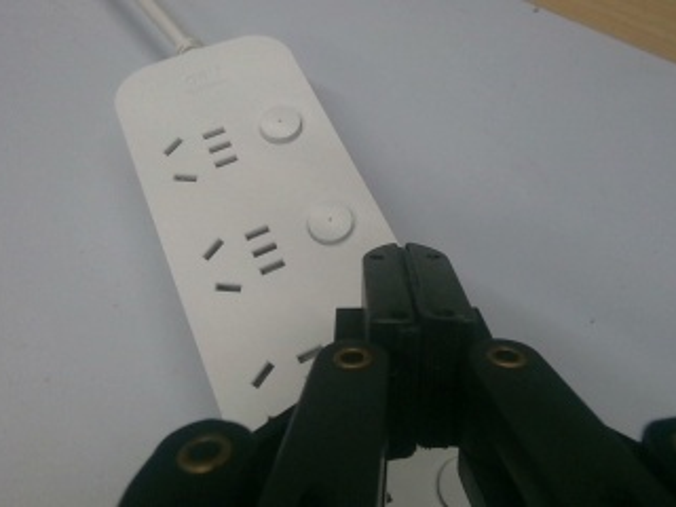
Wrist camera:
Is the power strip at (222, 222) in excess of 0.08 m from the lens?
Yes.
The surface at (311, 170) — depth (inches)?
5.9 in.
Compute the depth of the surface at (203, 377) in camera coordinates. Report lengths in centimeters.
15.5 cm.
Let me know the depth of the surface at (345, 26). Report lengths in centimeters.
21.6 cm.
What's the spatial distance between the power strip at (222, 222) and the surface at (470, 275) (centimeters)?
9.1 cm.
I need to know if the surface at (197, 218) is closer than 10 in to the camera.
Yes.
